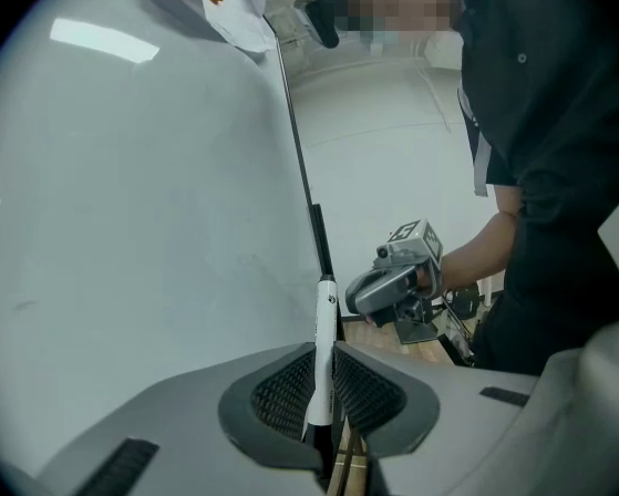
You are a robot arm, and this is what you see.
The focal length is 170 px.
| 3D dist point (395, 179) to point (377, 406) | 1.89m |
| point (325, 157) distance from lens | 1.72m |
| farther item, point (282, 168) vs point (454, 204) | Point (454, 204) |
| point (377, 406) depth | 0.06m |
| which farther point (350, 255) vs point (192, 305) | Point (350, 255) |
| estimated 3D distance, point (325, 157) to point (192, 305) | 1.94m |
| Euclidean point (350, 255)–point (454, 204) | 1.28m |
